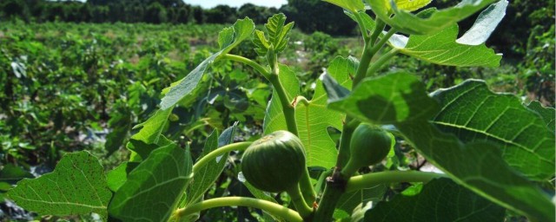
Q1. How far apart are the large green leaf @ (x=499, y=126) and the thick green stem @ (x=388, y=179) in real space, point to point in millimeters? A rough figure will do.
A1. About 83 millimeters

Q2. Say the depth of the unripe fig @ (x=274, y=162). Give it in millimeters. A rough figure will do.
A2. About 535 millimeters

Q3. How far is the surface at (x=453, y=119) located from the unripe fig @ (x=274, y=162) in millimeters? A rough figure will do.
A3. About 122 millimeters

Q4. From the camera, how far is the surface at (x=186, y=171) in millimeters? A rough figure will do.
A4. About 527 millimeters

